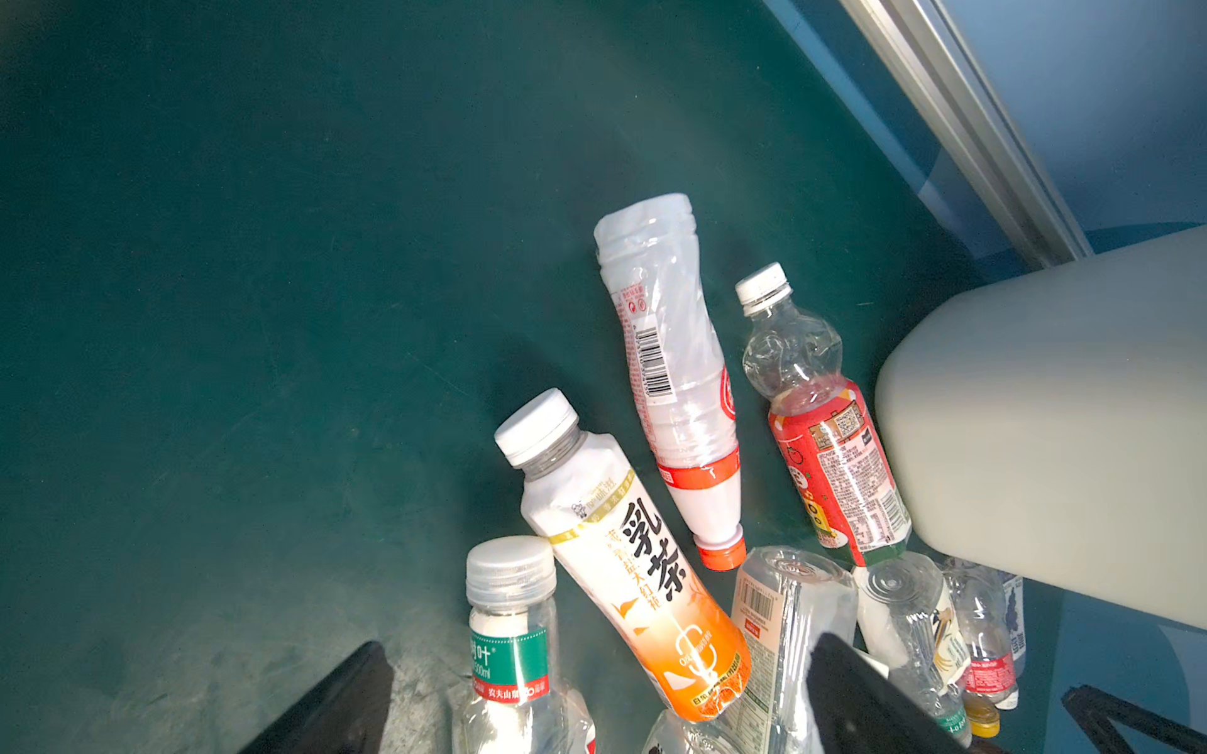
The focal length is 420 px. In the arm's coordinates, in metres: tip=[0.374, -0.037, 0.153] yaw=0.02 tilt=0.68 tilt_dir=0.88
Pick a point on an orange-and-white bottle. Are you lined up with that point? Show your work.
Orange-and-white bottle: pixel (647, 574)
Spot straight below the gripper: (465, 520)
Error right in the image ≈ 0.077 m
Error up in the image ≈ -0.025 m
Image right, in the arm's axes = (cos(yaw), sin(yaw)) = (cos(0.02), sin(0.02)) = (1.000, 0.020)
Image up, in the arm's axes = (-sin(yaw), cos(yaw)) = (-0.020, 1.000)
Move = error right × image right + error up × image up = 0.077 × (1.000, 0.020) + (-0.025) × (-0.020, 1.000) = (0.077, -0.023) m
New position = tip + move = (0.374, -0.037) + (0.077, -0.023) = (0.451, -0.060) m
Length of the move = √(0.077² + (-0.023)²) = 0.080 m
Lined up (within 0.02 m)? 0.080 ≥ 0.02, so no
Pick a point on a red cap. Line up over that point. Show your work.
Red cap: pixel (723, 556)
Spot straight below the gripper: (465, 520)
Error right in the image ≈ 0.149 m
Error up in the image ≈ -0.032 m
Image right, in the arm's axes = (cos(yaw), sin(yaw)) = (cos(0.02), sin(0.02)) = (1.000, 0.020)
Image up, in the arm's axes = (-sin(yaw), cos(yaw)) = (-0.020, 1.000)
Move = error right × image right + error up × image up = 0.149 × (1.000, 0.020) + (-0.032) × (-0.020, 1.000) = (0.150, -0.029) m
New position = tip + move = (0.374, -0.037) + (0.150, -0.029) = (0.524, -0.066) m
Length of the move = √(0.150² + (-0.029)²) = 0.153 m
Lined up before moving (within 0.02 m)? 0.153 ≥ 0.02, so no
